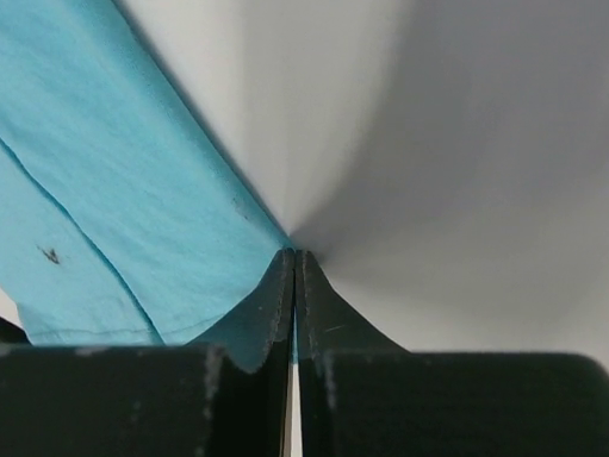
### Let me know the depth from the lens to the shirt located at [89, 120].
Roughly 163 millimeters

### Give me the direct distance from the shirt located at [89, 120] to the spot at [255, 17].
Roughly 75 millimeters

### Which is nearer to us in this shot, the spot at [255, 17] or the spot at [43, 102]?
The spot at [255, 17]

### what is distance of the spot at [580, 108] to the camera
Roughly 107 millimeters

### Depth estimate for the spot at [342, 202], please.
Roughly 150 millimeters

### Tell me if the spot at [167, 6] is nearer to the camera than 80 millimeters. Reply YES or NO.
NO

